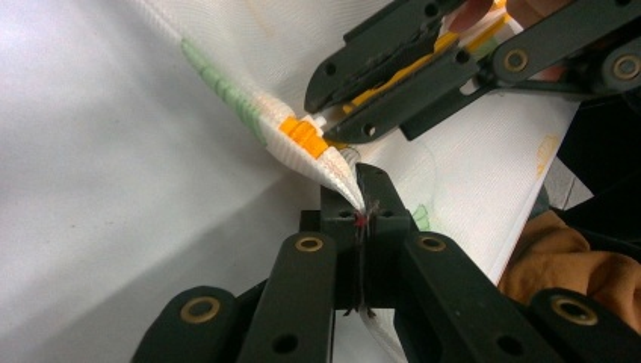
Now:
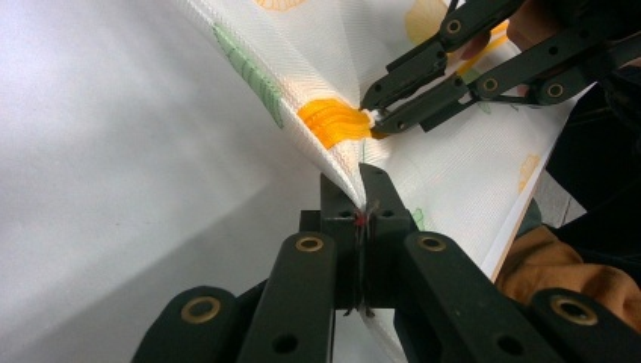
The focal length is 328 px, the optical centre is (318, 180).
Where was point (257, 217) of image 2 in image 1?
[240, 222]
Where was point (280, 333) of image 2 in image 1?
on the gripper
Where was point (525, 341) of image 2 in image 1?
on the gripper
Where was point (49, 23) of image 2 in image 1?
out of view
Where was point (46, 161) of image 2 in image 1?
out of view
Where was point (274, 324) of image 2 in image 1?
on the gripper
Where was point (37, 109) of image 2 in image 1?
out of view
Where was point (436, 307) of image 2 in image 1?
on the gripper
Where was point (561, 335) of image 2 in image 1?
on the gripper
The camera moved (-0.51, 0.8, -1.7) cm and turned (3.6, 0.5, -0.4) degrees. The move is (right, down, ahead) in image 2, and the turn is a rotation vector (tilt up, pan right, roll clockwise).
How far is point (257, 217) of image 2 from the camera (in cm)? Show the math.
Same point in image 1: (240, 222)
Lens distortion: small
With the camera's turn undone = (240, 222) rotated by (-3.6, -0.5, 0.4) degrees = (236, 243)
Parallax in y = 243 - 217 = 26 px
Pixels from centre = 243 - 180 = 63 px
Depth = (focal length * move down - pixels from centre * move ahead) / parallax = (328 * 0.8 - 63 * (-1.7)) / 26 = (262.4 - (-107.1)) / 26 = 369.5 / 26 = 14.2 cm
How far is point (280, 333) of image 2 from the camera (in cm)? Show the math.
Same point in image 1: it moves with the camera, so can't triangulate
Depth by eye ~ 5.1 cm
